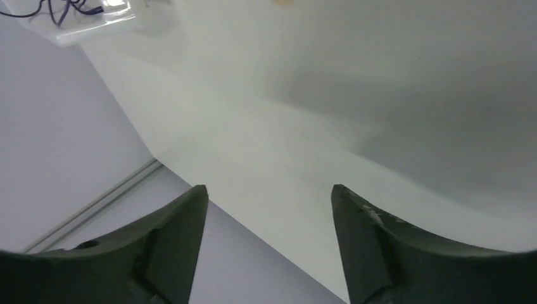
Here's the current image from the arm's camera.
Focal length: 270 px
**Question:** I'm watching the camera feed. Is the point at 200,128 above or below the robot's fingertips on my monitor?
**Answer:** Above.

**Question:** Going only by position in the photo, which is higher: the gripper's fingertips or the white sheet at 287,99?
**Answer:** The white sheet at 287,99.

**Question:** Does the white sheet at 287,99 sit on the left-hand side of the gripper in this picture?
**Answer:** No.

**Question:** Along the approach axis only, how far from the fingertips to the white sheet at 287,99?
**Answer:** 0.061 m.

